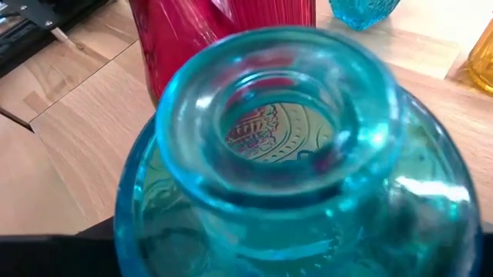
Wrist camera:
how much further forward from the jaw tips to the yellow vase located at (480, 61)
3.7 inches

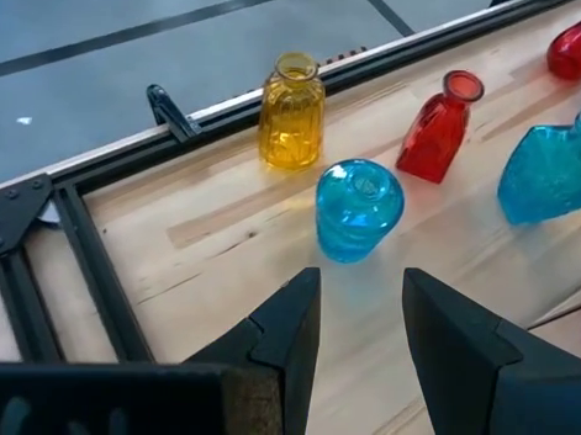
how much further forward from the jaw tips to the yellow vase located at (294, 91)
9.9 inches

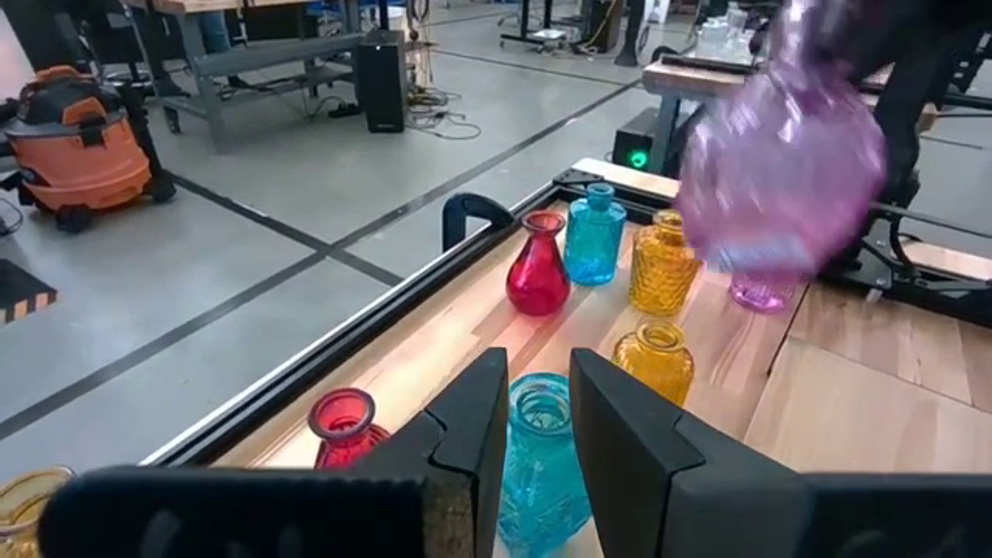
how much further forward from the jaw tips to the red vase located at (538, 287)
15.2 inches

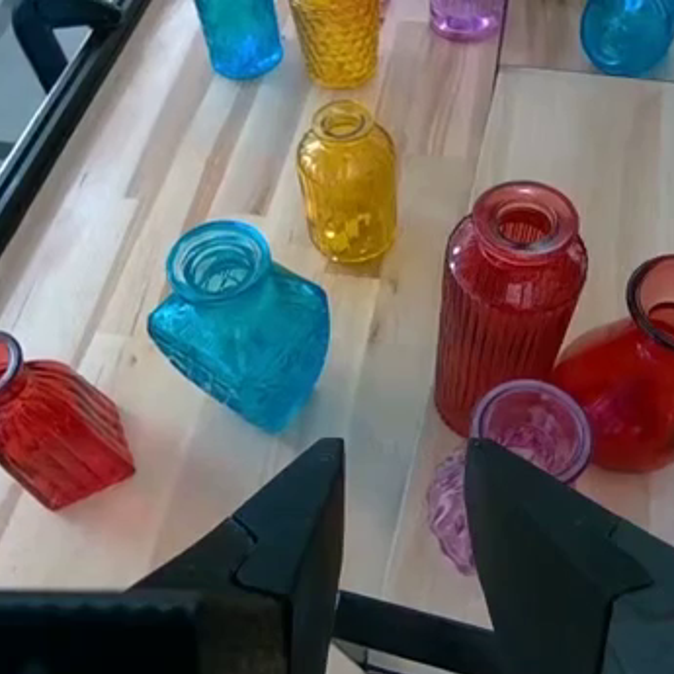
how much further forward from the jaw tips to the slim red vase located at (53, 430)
7.1 inches

